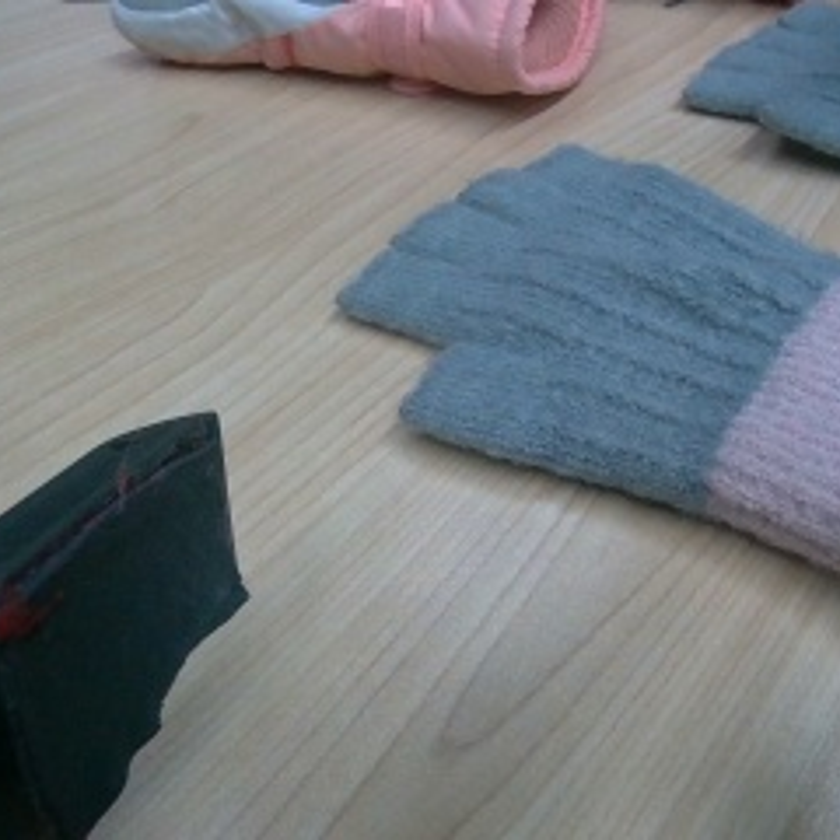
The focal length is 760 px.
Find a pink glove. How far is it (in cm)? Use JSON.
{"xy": [470, 43], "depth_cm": 25.1}
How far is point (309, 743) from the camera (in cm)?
12.0
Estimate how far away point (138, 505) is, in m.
0.073
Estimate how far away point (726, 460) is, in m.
0.144
